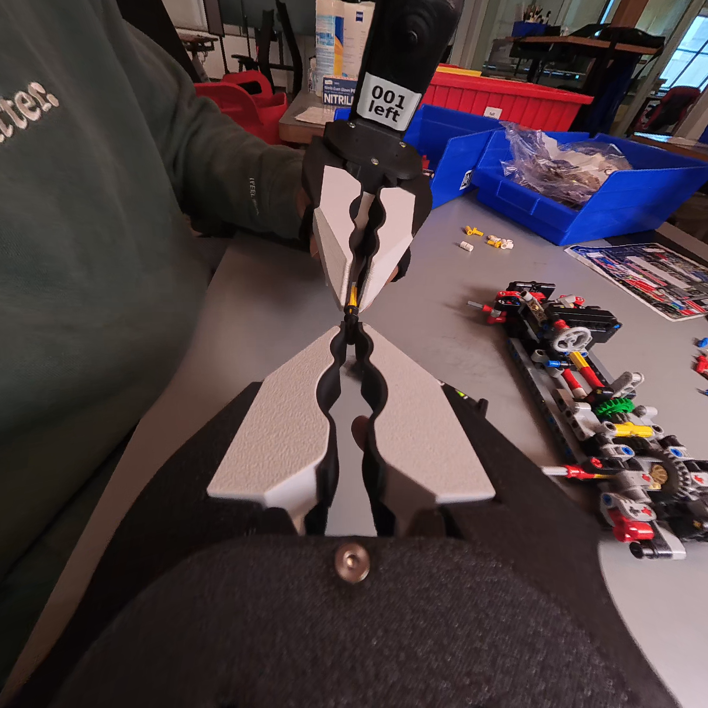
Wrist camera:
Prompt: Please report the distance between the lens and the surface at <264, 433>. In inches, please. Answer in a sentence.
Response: The camera sees the surface at <264, 433> at a depth of 3.0 in.

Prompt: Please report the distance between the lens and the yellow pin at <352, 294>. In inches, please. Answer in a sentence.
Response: The camera sees the yellow pin at <352, 294> at a depth of 6.3 in.

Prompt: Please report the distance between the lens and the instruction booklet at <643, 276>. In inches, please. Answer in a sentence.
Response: The camera sees the instruction booklet at <643, 276> at a depth of 15.7 in.

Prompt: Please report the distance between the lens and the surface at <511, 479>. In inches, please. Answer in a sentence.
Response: The camera sees the surface at <511, 479> at a depth of 2.6 in.

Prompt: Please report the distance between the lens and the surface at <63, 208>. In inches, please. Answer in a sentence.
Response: The camera sees the surface at <63, 208> at a depth of 6.3 in.

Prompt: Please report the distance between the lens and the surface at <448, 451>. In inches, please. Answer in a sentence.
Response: The camera sees the surface at <448, 451> at a depth of 2.9 in.

